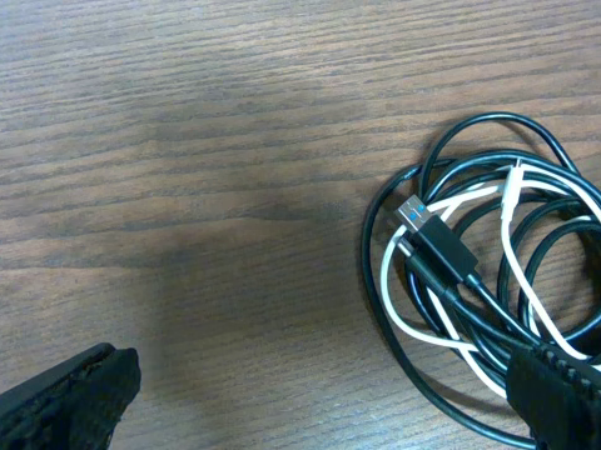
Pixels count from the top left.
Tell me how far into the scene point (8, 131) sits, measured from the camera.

225 mm

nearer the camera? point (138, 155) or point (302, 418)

point (302, 418)

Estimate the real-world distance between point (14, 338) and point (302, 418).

134 mm

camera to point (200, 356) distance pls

186 mm

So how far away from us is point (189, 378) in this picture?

183 mm

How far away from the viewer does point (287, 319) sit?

191 mm

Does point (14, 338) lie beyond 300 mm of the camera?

no

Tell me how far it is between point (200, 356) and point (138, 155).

110 mm

